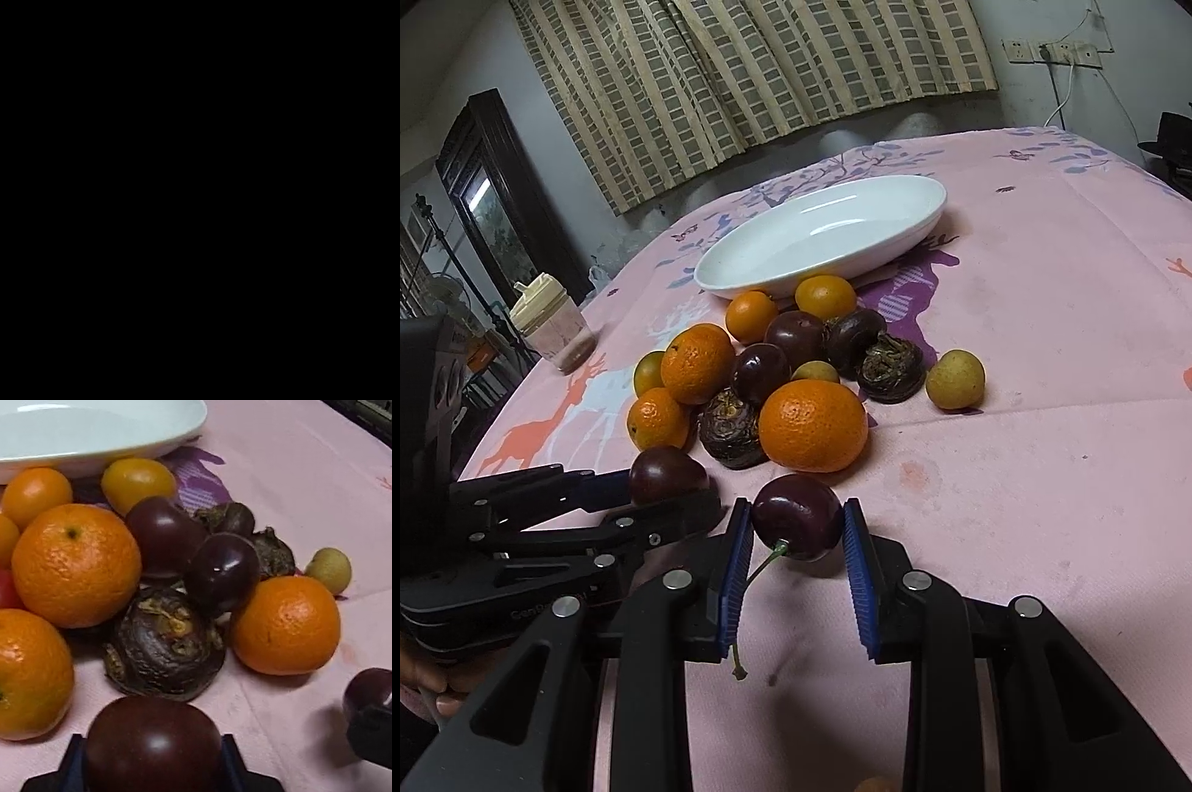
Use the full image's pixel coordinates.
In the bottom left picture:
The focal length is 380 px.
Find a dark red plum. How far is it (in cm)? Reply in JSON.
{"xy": [152, 772], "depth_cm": 9.4}
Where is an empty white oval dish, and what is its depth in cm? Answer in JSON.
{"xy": [46, 426], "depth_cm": 26.2}
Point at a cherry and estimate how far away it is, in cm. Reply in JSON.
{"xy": [379, 691], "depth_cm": 10.7}
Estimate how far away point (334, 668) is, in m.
0.160
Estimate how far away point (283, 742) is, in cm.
13.6
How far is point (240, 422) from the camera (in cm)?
32.3
